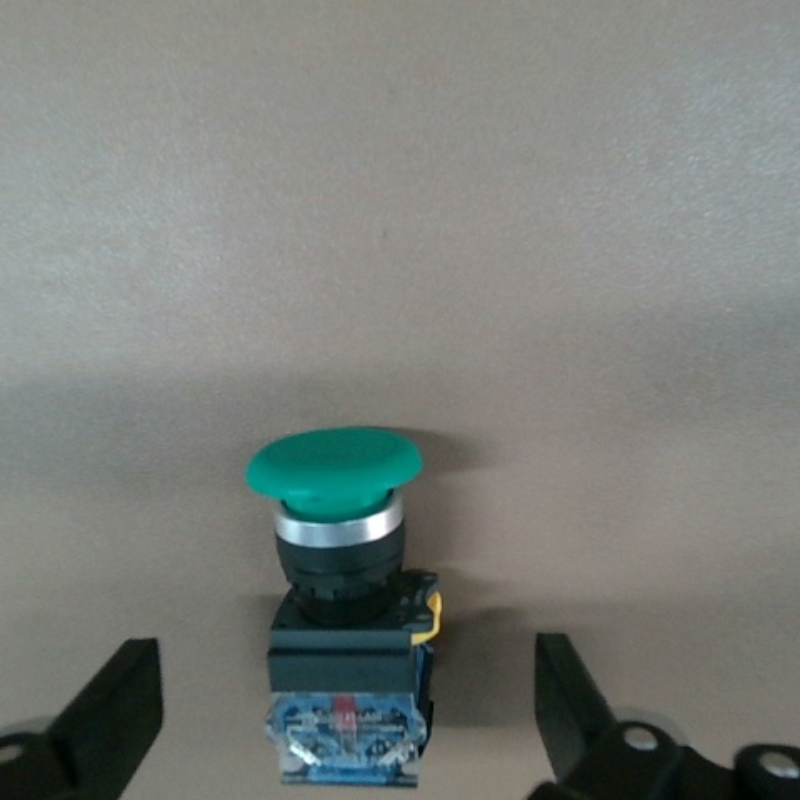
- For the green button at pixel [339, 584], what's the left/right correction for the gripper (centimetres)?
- left: 0.1 centimetres
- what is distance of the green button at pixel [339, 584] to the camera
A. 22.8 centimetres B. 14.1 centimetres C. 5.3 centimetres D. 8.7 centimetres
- B. 14.1 centimetres
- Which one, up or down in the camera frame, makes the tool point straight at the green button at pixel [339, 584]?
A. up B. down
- A. up
